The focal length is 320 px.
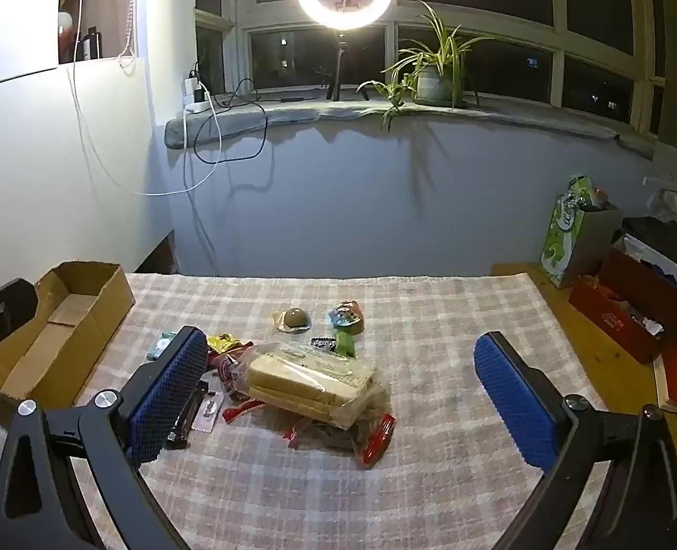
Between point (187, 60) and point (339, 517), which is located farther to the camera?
point (187, 60)

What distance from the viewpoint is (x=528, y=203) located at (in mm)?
773

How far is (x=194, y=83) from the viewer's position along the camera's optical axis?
79.8cm

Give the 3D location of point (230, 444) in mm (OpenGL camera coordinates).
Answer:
(-97, -158, -257)

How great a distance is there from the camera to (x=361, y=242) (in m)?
0.877

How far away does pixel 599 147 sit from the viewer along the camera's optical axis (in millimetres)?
652

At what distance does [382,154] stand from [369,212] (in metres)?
0.159

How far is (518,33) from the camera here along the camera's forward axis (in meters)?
1.040

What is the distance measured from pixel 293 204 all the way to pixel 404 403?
2.104 feet

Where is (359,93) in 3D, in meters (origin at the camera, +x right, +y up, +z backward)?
(0.064, 0.544, -0.866)

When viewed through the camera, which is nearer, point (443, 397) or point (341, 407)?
point (341, 407)

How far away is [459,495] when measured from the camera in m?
0.209

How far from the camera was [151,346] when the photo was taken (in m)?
0.353

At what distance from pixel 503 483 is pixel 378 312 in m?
0.255

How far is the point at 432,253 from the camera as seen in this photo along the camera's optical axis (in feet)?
2.899

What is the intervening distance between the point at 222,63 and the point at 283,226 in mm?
969

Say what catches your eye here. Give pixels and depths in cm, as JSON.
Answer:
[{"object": "grey windowsill", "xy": [520, 116], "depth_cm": 66.1}, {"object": "round brown domed sweet", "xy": [293, 318], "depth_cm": 38.6}, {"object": "green potted plant", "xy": [429, 66], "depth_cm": 61.7}, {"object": "multicoloured packet", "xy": [347, 318], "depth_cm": 37.7}]

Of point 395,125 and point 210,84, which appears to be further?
point 210,84
